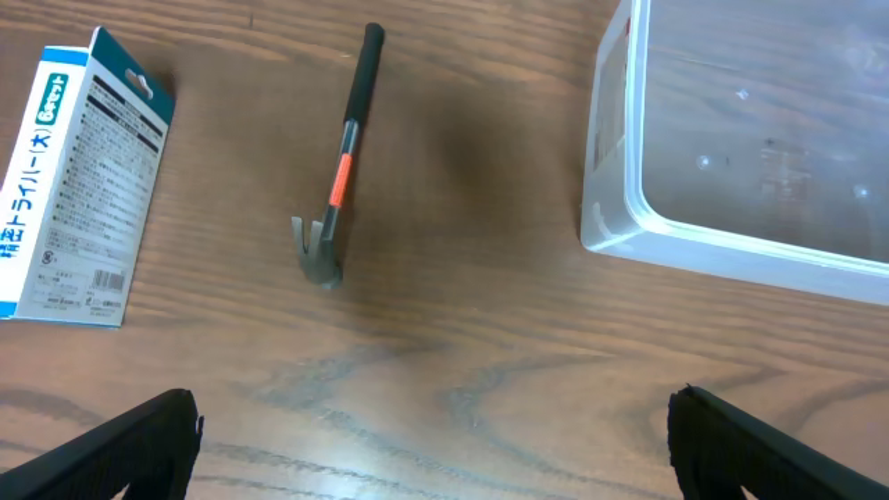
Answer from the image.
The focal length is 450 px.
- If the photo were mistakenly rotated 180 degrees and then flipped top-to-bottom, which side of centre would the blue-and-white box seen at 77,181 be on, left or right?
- right
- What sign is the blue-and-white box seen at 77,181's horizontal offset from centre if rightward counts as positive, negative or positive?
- negative
